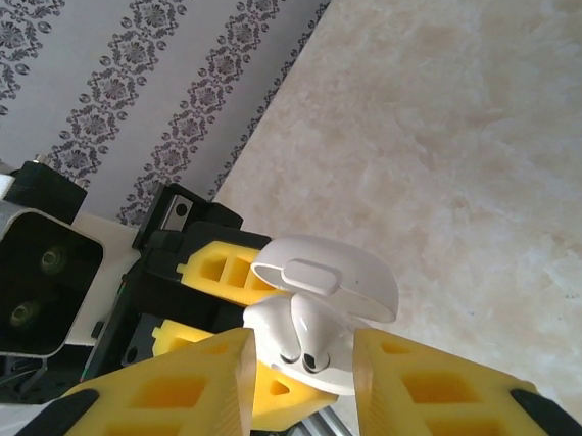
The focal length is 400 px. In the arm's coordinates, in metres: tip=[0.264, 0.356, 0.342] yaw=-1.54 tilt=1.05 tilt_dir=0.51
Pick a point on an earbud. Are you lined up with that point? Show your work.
Earbud: at (269, 316)
Where the gripper would land, going straight down: (552, 366)
Offset right in the picture: about -0.019 m
Offset up in the picture: about 0.010 m
Picture right, in the arm's axes = (cos(yaw), sin(yaw)) = (cos(-1.54), sin(-1.54)) = (0.031, -1.000)
Picture up, in the arm's axes = (-sin(yaw), cos(yaw)) = (1.000, 0.031)
Move = offset right * picture right + offset up * picture up = -0.019 * (0.031, -1.000) + 0.010 * (1.000, 0.031) = (0.009, 0.019) m
Goal = tip + move = (0.264, 0.356) + (0.009, 0.019) = (0.273, 0.375) m
Distance to move = sqrt(0.009^2 + 0.019^2) = 0.021 m
Lined up (within 0.02 m)? 0.021 >= 0.02, so no
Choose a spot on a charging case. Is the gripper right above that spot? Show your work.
Charging case: at (346, 280)
Where the gripper would land, going straight down: (552, 366)
Offset right in the picture: about 0.006 m, after correcting for the viewing angle (in raw pixels, the point is left of the landing spot)
Offset up in the picture: about 0.017 m
Picture right, in the arm's axes = (cos(yaw), sin(yaw)) = (cos(-1.54), sin(-1.54)) = (0.031, -1.000)
Picture up, in the arm's axes = (-sin(yaw), cos(yaw)) = (1.000, 0.031)
Move = offset right * picture right + offset up * picture up = 0.006 * (0.031, -1.000) + 0.017 * (1.000, 0.031) = (0.017, -0.005) m
Goal = tip + move = (0.264, 0.356) + (0.017, -0.005) = (0.281, 0.351) m
Distance to move = sqrt(0.017^2 + (-0.005)^2) = 0.018 m
Lined up (within 0.02 m)? 0.018 < 0.02, so yes
